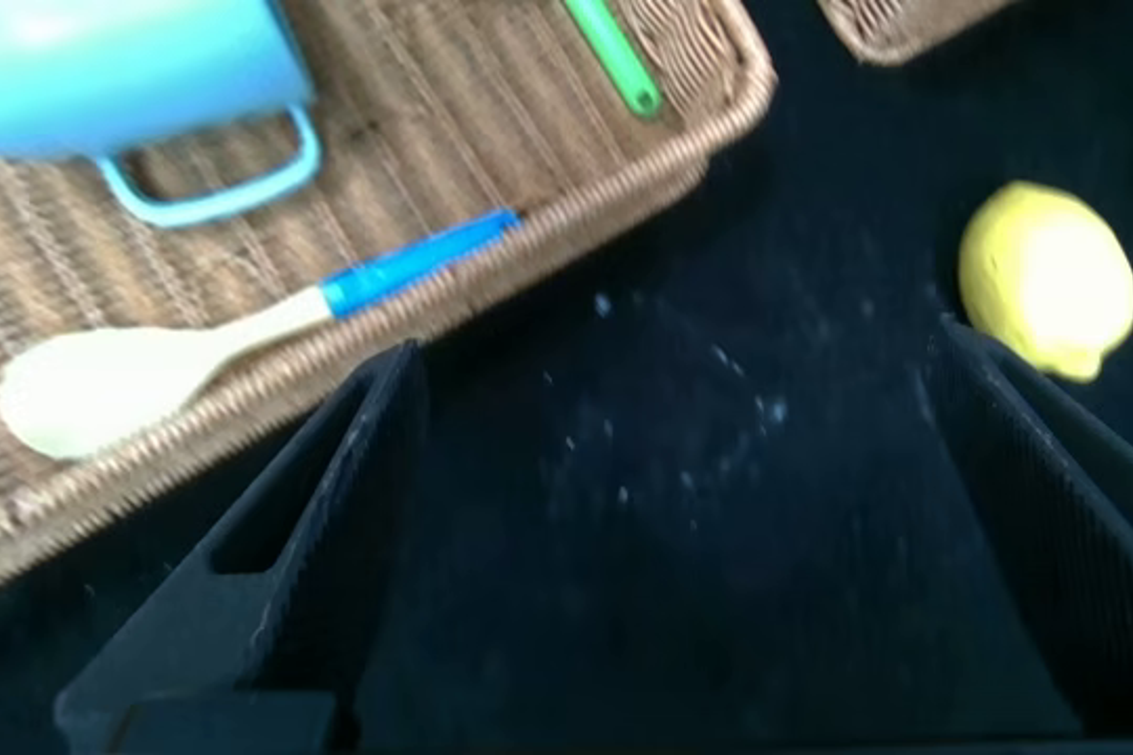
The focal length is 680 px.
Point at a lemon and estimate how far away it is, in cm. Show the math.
Pixel: (1045, 271)
Edge pixels: (970, 226), (1130, 330)
Size in the image = sqrt((1130 - 970)^2 + (330 - 226)^2) = 191 px
True size: about 8.0 cm
Distance = focal length * true size / size in the image = 680 * 8.0 / 191 = 28.5 cm
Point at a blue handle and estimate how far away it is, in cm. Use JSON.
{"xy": [206, 208], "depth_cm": 24.2}
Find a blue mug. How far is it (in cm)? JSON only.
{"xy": [99, 76], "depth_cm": 19.3}
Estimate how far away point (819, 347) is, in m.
0.309
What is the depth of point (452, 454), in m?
0.268
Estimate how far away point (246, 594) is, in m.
0.074
